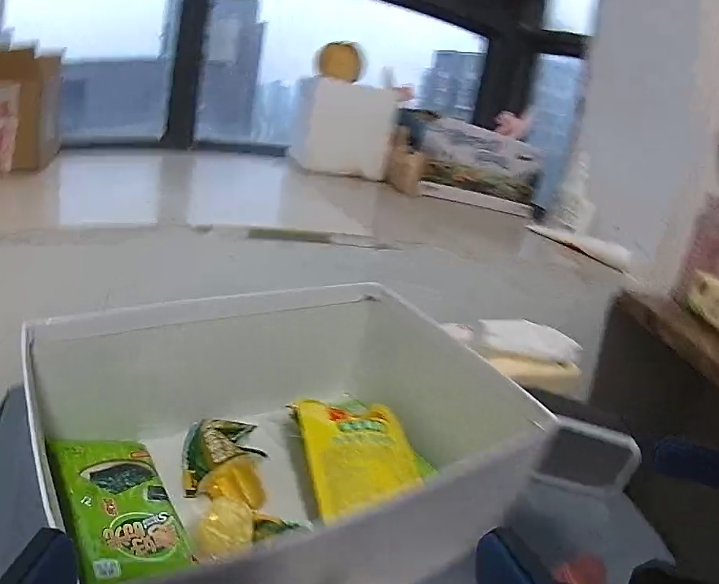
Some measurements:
### I want to know how far the surface at 269,439 is from the camera. (Unit: inches) Reply in plain English.
The camera is separated from the surface at 269,439 by 14.5 inches.

### What distance separates the surface at 143,221 from the camera in inches? Reply in plain English.
The surface at 143,221 is at a depth of 17.5 inches.

### Which lies at a shorter distance from the camera: the surface at 244,184 or the surface at 5,198? Reply in plain English.
Between the surface at 244,184 and the surface at 5,198, the lens is nearest to the surface at 5,198.

### Report the depth value at the surface at 40,254. (Unit: inches) Reply in plain English.
From the look of it, the surface at 40,254 is 15.4 inches from the camera.

### How far back from the lens is the surface at 599,444 in inches? Reply in plain English.
From the look of it, the surface at 599,444 is 15.2 inches from the camera.

